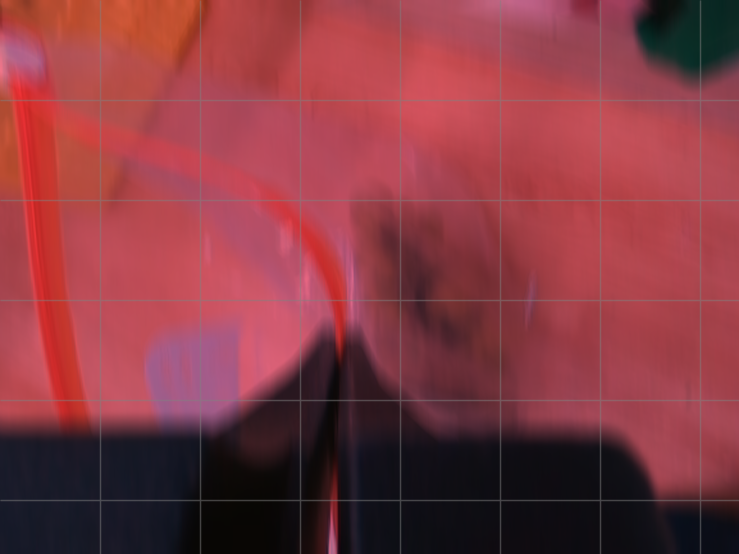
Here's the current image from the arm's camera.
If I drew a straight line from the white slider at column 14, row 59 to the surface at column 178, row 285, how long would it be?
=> 26.6 cm
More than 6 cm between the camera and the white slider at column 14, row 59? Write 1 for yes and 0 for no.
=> 1
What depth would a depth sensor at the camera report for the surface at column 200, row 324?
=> 39.6 cm
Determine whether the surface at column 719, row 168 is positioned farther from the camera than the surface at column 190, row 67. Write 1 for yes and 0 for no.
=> 0
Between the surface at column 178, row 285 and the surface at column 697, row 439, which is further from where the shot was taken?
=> the surface at column 178, row 285
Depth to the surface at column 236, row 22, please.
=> 43.4 cm
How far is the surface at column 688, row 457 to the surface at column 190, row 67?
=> 47.9 cm
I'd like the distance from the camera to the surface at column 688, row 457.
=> 29.6 cm
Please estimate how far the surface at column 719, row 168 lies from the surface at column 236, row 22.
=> 39.1 cm
